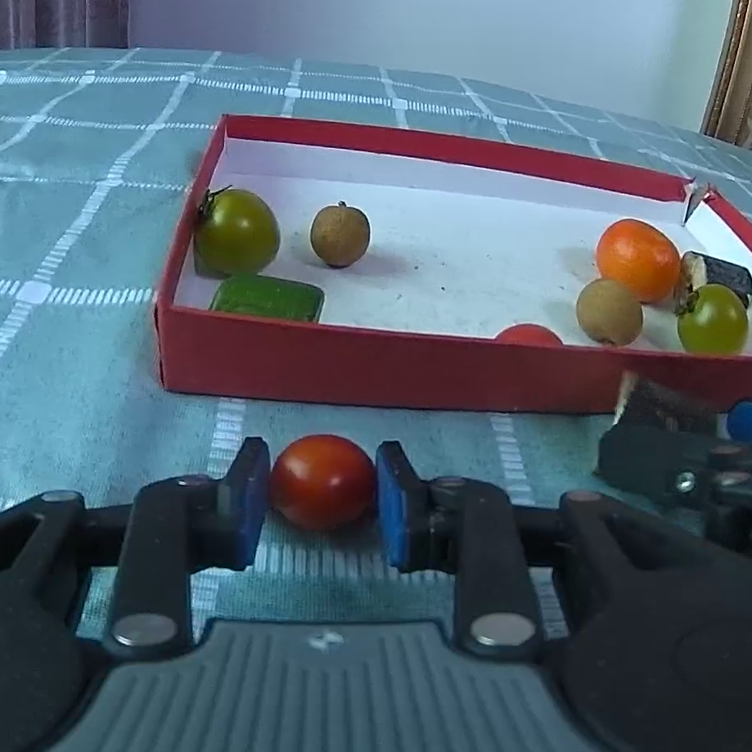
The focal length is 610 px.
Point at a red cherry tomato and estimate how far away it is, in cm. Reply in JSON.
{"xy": [324, 481], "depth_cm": 14.0}
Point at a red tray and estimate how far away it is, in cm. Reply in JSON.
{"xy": [425, 375], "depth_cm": 18.7}
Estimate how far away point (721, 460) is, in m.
0.120
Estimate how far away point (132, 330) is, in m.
0.216
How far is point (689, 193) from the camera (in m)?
0.362
